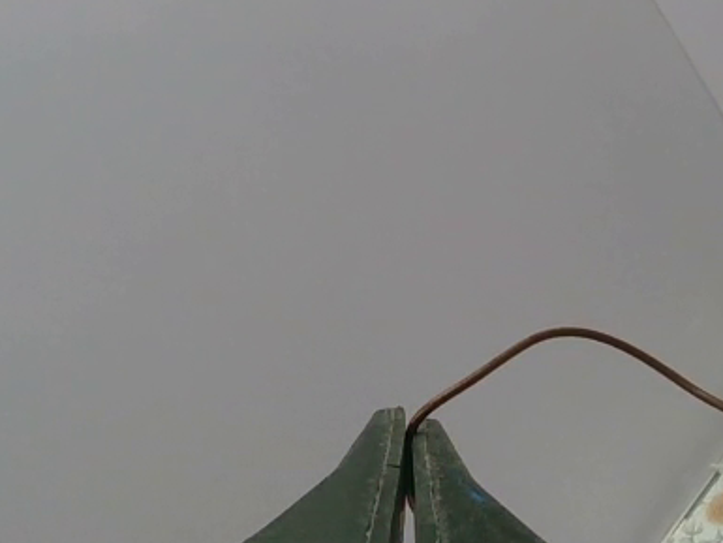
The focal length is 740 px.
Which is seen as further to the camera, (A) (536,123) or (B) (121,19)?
(A) (536,123)

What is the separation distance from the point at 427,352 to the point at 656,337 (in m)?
0.241

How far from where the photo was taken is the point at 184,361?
20.84 inches

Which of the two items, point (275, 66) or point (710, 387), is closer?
point (275, 66)

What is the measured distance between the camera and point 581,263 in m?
0.652

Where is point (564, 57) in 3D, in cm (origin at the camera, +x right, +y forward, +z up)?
(18.0, 65.6, 18.8)

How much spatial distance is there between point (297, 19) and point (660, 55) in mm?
350

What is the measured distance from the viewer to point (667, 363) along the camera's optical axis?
680mm

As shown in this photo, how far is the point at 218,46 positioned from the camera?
0.554 m

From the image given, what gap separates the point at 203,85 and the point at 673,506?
56.3cm

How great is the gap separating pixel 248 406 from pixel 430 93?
11.35 inches

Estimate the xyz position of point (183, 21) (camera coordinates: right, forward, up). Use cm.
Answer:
(-12.4, 54.6, 17.5)

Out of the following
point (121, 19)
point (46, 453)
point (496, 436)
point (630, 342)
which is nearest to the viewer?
point (46, 453)

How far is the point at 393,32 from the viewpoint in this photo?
1.973 feet

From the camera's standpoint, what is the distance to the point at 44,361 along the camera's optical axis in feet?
1.638

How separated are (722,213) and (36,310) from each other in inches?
24.26

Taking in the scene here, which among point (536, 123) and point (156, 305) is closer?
point (156, 305)

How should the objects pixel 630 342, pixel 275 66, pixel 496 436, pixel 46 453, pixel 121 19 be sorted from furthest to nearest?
pixel 630 342, pixel 496 436, pixel 275 66, pixel 121 19, pixel 46 453

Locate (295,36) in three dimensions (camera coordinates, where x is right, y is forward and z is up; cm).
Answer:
(-4.8, 57.4, 17.4)

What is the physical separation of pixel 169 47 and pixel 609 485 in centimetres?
51.8

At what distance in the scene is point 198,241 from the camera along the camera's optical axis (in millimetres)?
539

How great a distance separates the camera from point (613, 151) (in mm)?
670

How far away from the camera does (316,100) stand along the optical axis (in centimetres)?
57.6
